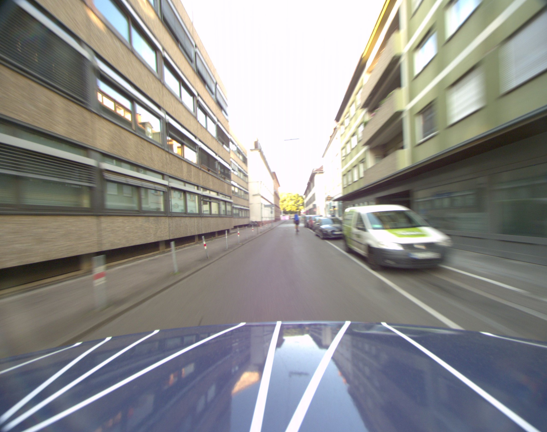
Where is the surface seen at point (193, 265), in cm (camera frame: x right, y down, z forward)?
(-293, 184, 758)

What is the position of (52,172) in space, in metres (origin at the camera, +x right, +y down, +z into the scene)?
(-5.53, -1.09, 5.33)

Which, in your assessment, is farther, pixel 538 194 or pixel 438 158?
pixel 438 158

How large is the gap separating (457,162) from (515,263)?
122 inches

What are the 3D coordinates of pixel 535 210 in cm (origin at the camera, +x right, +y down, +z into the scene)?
(847, -18, 629)

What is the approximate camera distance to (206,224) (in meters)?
13.8

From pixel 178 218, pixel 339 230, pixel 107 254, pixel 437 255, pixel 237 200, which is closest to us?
pixel 437 255

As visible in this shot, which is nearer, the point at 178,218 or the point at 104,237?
the point at 104,237

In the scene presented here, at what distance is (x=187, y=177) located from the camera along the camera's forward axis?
38.1ft

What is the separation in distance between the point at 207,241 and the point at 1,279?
404 inches

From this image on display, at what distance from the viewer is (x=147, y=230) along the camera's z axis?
8287mm

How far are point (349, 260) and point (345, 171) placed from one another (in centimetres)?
1645

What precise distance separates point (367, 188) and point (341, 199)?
8.21 meters

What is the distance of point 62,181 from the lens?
5338 mm

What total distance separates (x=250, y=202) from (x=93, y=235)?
103 ft

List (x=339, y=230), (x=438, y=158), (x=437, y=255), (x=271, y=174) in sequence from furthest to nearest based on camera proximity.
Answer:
(x=271, y=174), (x=339, y=230), (x=438, y=158), (x=437, y=255)

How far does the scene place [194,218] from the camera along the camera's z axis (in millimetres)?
12113

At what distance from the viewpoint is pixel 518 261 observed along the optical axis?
16.2 feet

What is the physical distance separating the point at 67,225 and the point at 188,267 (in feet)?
11.0

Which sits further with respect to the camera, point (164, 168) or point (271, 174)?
point (271, 174)

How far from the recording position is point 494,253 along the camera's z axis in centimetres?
554

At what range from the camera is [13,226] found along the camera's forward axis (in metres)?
4.42

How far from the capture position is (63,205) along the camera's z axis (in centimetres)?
557
